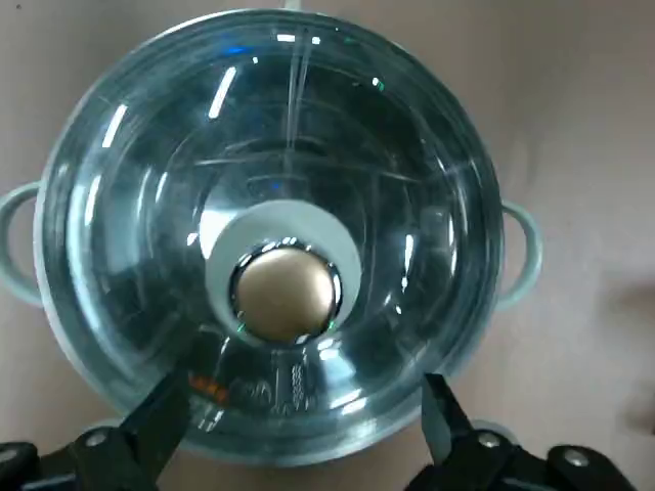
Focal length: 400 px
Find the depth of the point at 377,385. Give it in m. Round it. ~0.25 m.
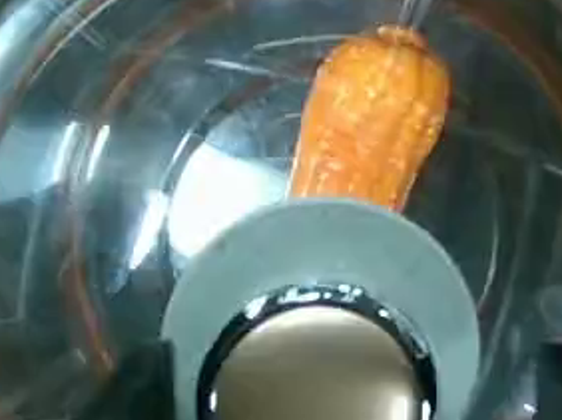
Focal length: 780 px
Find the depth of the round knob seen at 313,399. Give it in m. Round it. ~0.14 m.
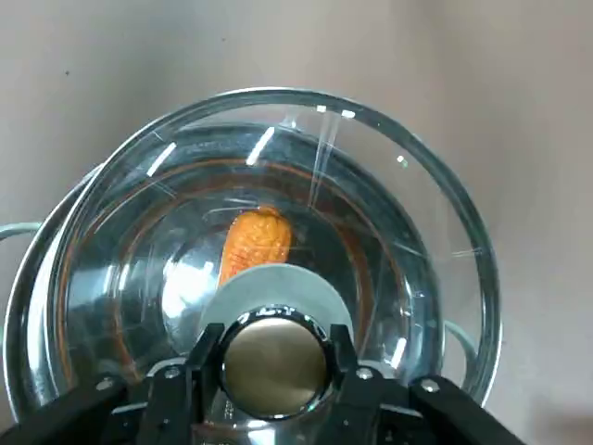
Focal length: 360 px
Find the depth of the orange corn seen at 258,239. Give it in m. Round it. ~0.23 m.
